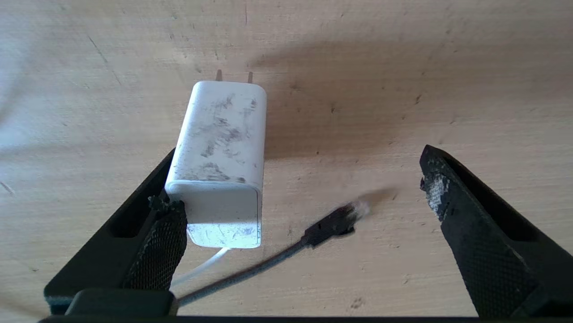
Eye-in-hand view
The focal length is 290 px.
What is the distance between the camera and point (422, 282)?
Approximately 225 mm.
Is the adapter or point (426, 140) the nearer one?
The adapter.
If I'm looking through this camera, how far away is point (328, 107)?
Estimated at 157 mm.
